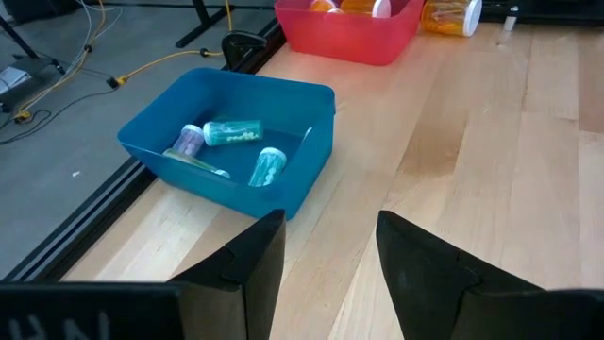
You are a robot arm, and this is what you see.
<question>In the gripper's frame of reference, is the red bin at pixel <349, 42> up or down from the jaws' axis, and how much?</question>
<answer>8 cm up</answer>
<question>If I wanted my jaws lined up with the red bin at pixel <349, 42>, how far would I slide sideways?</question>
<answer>5 cm right</answer>
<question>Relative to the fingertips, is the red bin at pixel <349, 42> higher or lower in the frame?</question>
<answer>higher</answer>
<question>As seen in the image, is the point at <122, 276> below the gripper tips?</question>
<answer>yes</answer>
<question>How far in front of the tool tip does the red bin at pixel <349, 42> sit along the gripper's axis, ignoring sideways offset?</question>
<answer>approx. 35 cm</answer>
